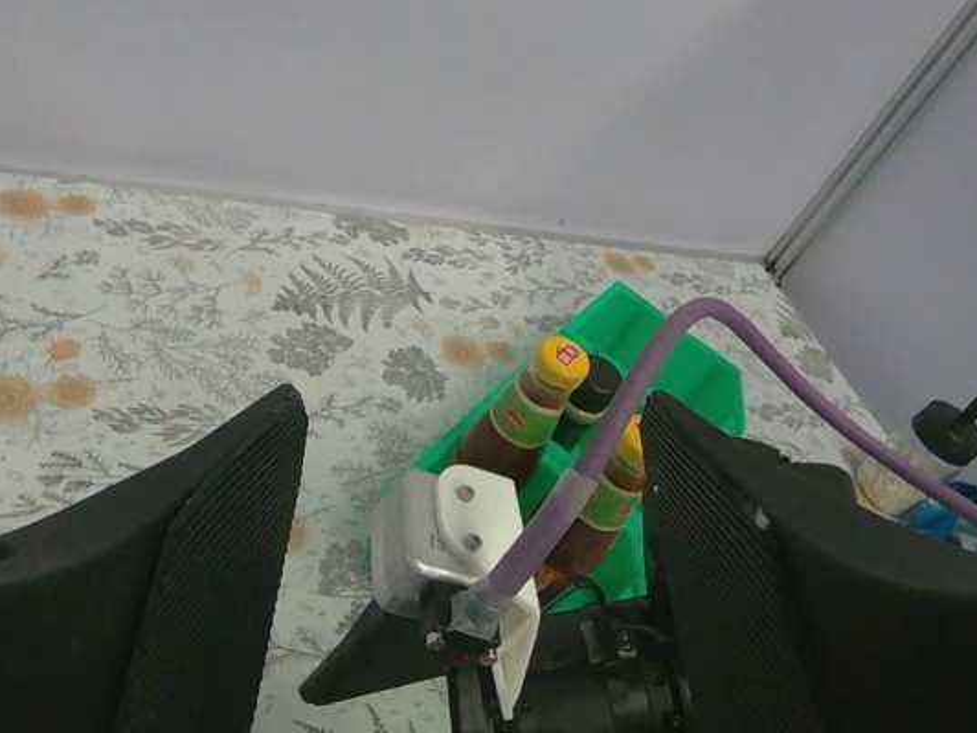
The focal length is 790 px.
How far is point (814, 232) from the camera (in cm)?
106.2
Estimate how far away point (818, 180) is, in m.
1.024
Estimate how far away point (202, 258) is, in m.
0.680
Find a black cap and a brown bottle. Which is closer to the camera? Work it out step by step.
Black cap: at (944, 428), depth ≈ 73.0 cm
Brown bottle: at (507, 438), depth ≈ 48.0 cm
Depths: 48.0 < 73.0
Answer: brown bottle
